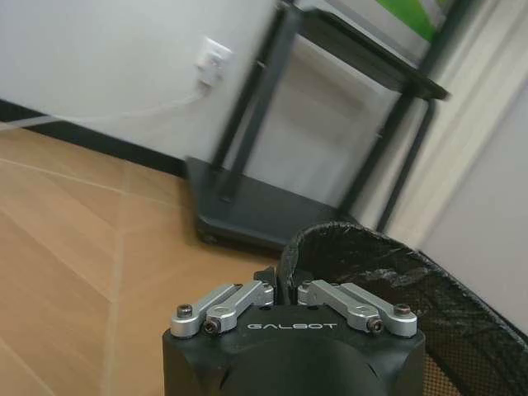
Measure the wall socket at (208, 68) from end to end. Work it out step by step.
Real size ≈ 12.5 cm
Endpoints: (203, 83), (219, 44)
Size in pixels = √((219 - 203)² + (83 - 44)²) = 42 px
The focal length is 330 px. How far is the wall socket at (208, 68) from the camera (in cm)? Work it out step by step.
Depth = focal length × real size / size in pixels = 330 × 12.5 / 42 = 98.2 cm
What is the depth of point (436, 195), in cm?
132.9
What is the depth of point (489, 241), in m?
1.218
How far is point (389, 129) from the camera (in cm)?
113.0
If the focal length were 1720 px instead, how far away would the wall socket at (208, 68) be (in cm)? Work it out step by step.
Depth = focal length × real size / size in pixels = 1720 × 12.5 / 42 = 511.9 cm
